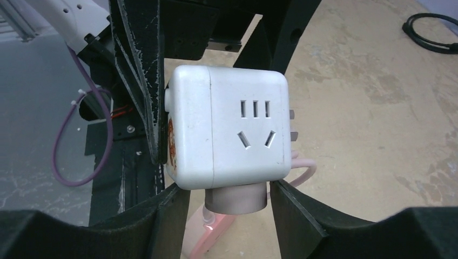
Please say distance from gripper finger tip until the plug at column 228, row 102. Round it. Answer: Distance is 0.06 m.
